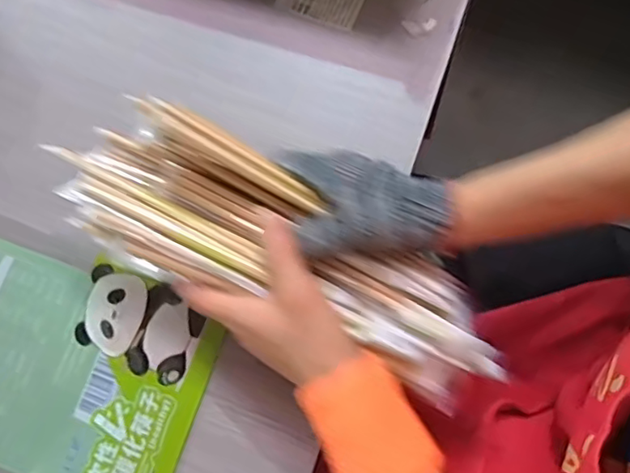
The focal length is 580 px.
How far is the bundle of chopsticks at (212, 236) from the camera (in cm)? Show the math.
Opposite edges: (64, 148), (500, 380)
True size ≈ 32.1 cm
Size in pixels = √((500 − 64)² + (380 − 148)²) = 494 px
Depth = focal length × true size / size in pixels = 580 × 32.1 / 494 = 37.7 cm
